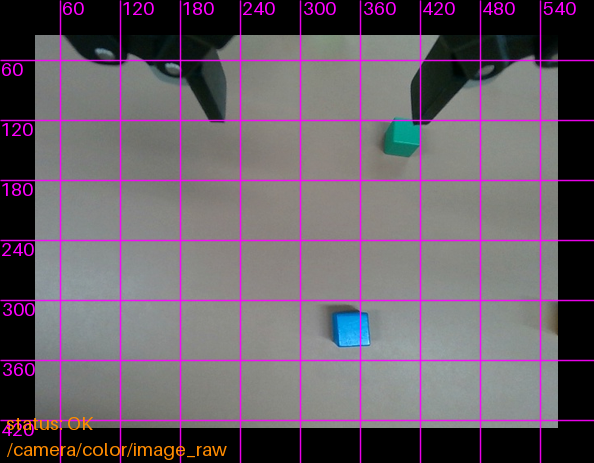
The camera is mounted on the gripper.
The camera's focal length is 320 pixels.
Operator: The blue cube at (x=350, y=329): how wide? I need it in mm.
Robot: 55
